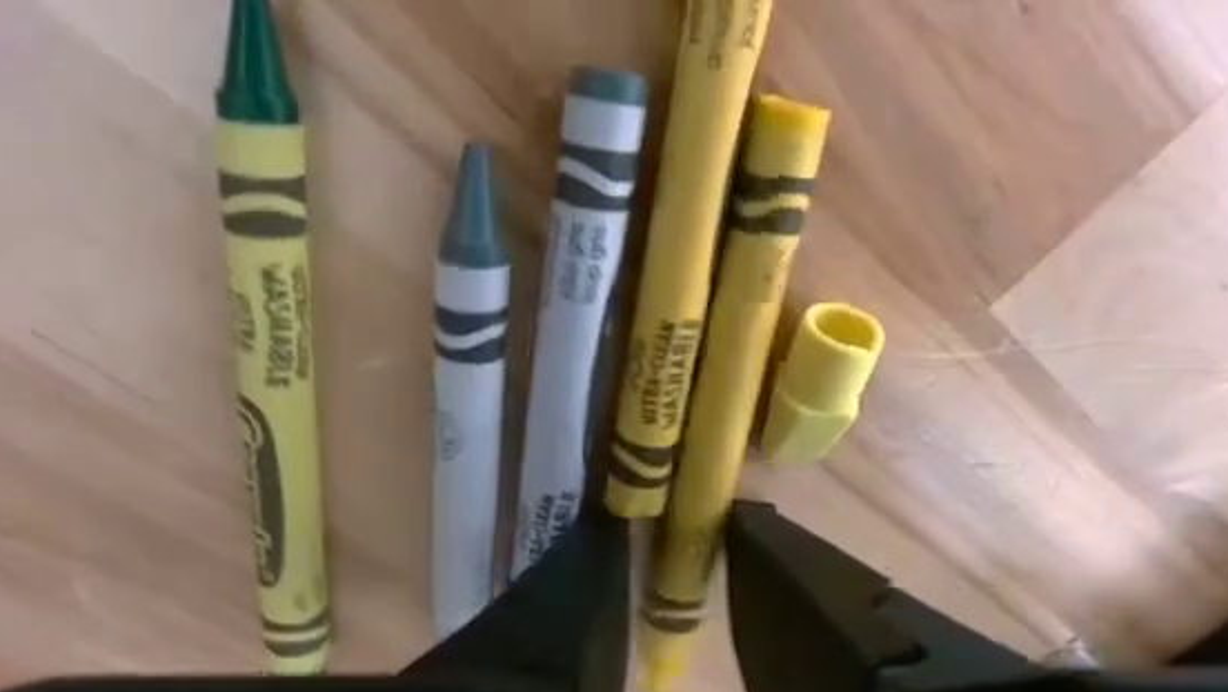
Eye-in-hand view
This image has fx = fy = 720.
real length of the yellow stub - 22 mm
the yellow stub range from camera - 89 mm
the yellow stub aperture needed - 11 mm
